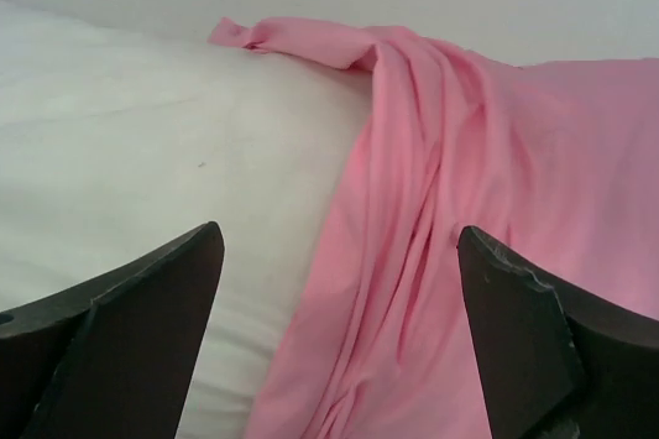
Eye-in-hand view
how far forward along the approach axis is the pillow at (110,140) relative to the finger tips
Tell me briefly.
About 4.5 inches.
sideways move needed to align with the pillow at (110,140)? Tell me briefly.
My estimate is 5.6 inches to the left.
